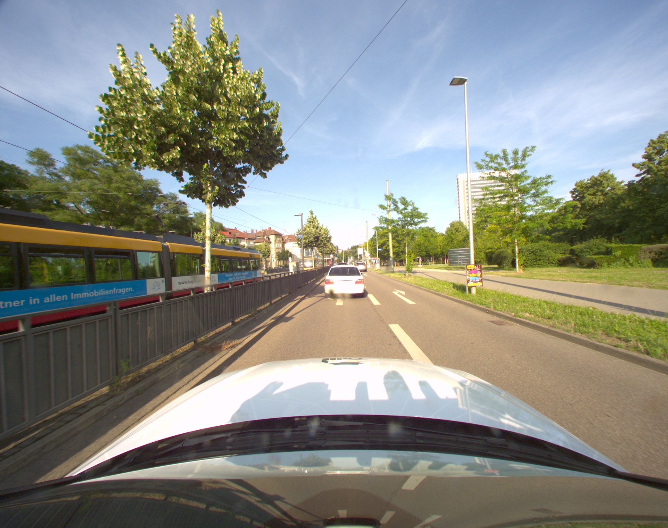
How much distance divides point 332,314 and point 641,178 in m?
45.8

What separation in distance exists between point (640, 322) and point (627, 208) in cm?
3997

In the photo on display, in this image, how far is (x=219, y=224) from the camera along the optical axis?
4041 centimetres

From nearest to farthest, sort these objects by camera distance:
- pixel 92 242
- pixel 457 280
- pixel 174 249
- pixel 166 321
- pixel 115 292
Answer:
pixel 166 321 < pixel 92 242 < pixel 115 292 < pixel 174 249 < pixel 457 280

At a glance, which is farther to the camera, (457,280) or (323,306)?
(457,280)

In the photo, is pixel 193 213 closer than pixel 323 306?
No

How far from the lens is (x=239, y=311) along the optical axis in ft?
19.4

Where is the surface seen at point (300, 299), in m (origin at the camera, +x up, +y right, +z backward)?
(-1.49, -1.59, -10.26)

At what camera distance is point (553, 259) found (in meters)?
23.0

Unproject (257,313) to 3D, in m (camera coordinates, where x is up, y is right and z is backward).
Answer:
(-1.38, -2.24, -6.88)

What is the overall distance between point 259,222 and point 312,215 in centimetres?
838

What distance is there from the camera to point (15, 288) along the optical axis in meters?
6.50

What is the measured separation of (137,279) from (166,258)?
82.3 inches

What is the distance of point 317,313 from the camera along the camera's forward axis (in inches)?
311

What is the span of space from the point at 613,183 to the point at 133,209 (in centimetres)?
6858

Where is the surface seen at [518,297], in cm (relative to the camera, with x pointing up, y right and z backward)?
(-116, 602, -835)

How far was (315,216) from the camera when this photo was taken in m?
25.7

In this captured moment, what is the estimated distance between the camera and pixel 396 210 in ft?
68.6

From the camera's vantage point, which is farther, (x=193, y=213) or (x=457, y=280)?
(x=193, y=213)

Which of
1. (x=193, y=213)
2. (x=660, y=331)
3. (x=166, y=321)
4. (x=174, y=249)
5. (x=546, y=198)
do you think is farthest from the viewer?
(x=193, y=213)

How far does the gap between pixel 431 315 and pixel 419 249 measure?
53734 millimetres

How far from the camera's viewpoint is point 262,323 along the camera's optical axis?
6.22m

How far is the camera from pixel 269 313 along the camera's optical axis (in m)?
7.43
